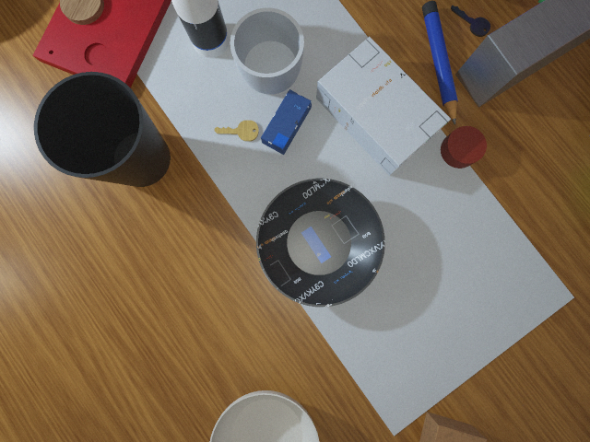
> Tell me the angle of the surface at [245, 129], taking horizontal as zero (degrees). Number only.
0
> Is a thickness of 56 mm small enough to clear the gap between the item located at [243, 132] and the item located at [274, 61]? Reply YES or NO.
NO
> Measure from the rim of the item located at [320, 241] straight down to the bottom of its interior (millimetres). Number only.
25
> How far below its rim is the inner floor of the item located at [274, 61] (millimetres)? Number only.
46
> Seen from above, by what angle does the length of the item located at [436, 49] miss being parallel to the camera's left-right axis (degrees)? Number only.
81
